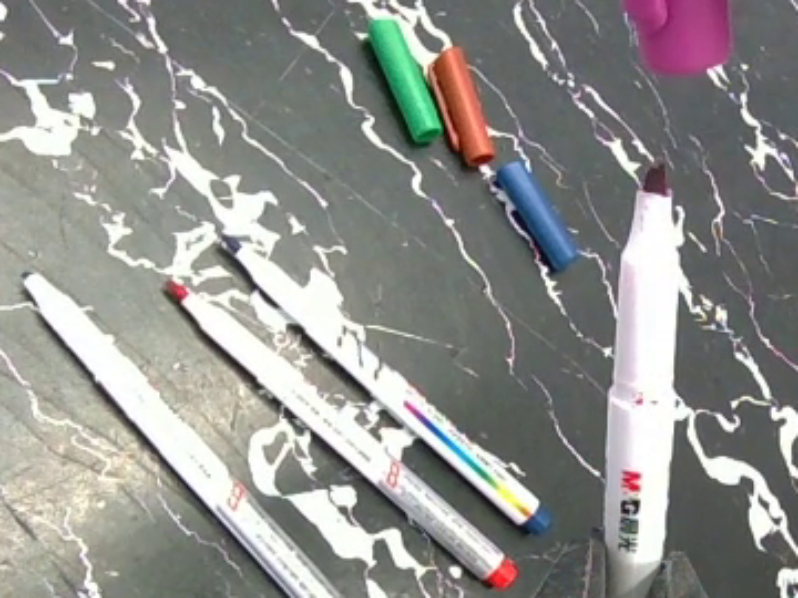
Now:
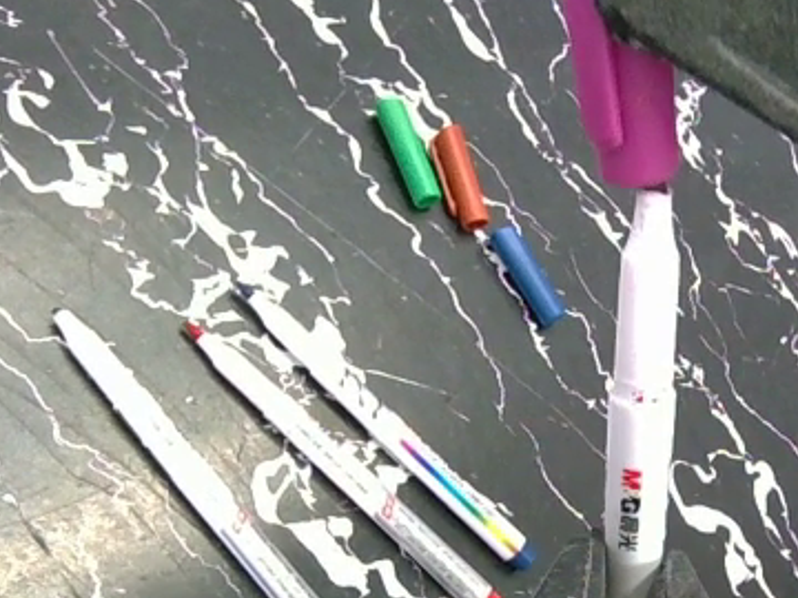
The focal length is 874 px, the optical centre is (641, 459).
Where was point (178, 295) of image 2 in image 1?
[159, 251]
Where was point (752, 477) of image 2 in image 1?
[778, 423]
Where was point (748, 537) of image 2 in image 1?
[772, 487]
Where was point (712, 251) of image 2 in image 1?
[736, 179]
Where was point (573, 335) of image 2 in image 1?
[587, 278]
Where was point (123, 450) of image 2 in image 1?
[108, 424]
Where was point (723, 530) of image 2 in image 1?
[747, 481]
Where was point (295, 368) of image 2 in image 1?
[289, 327]
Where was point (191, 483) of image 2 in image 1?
[182, 457]
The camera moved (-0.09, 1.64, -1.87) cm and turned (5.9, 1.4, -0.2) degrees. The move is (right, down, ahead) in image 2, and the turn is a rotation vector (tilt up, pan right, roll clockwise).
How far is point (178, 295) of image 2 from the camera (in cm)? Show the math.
Match in image 1: (159, 251)
Lens distortion: small
Corrected for the turn = (159, 251) rotated by (-5.9, -1.4, 0.2) degrees = (141, 340)
Shift in y = 340 - 295 = 45 px
Pixels from centre = 340 - 459 = -119 px
Depth = (focal length * move down - pixels from centre * move ahead) / shift = (874 * 1.64 - (-119) * (-1.87)) / 45 = (1433.36 - 222.53) / 45 = 1210.83 / 45 = 26.9 cm
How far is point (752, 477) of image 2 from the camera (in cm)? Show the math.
Match in image 1: (778, 423)
Lens distortion: small
Corrected for the turn = (778, 423) rotated by (-5.9, -1.4, 0.2) degrees = (756, 514)
Shift in y = 514 - 477 = 37 px
Pixels from centre = 514 - 459 = 55 px
Depth = (focal length * move down - pixels from centre * move ahead) / shift = (874 * 1.64 - 55 * (-1.87)) / 37 = (1433.36 - (-102.85)) / 37 = 1536.21 / 37 = 41.5 cm
